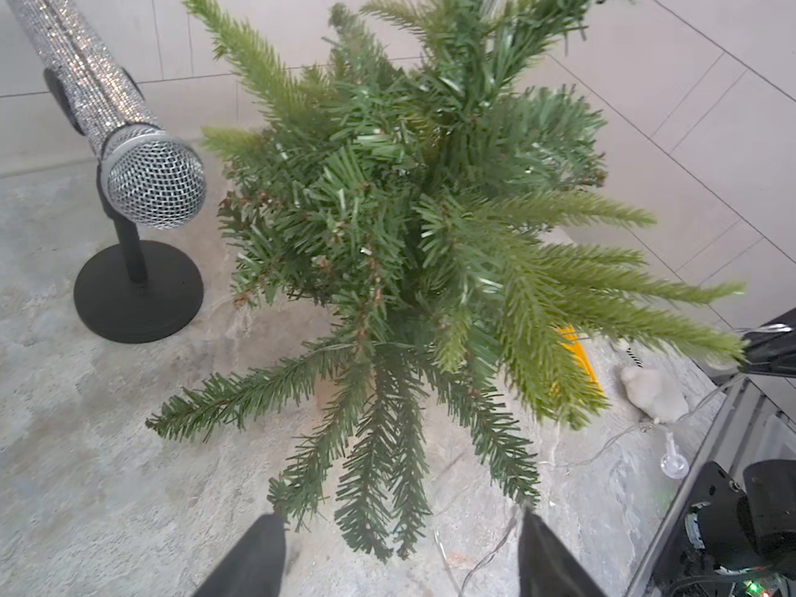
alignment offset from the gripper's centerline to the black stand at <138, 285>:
left 26.4 centimeters, down 9.3 centimeters
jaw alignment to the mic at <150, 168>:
left 13.2 centimeters, up 4.4 centimeters
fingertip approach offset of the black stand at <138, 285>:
30.7 centimeters
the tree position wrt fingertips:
right 0.2 centimeters, up 4.1 centimeters, forward 14.8 centimeters
